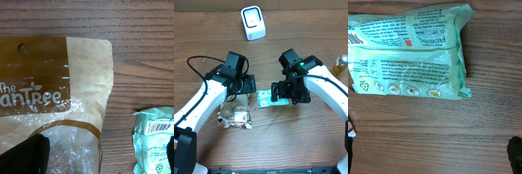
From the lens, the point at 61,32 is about 146 mm away.
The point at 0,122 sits 134 mm from the camera.
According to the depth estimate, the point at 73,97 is 137 mm from the camera.
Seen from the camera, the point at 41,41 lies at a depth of 139 mm.
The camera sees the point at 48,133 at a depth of 139 mm.
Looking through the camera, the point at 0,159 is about 68 mm away.
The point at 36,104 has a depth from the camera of 133 mm.
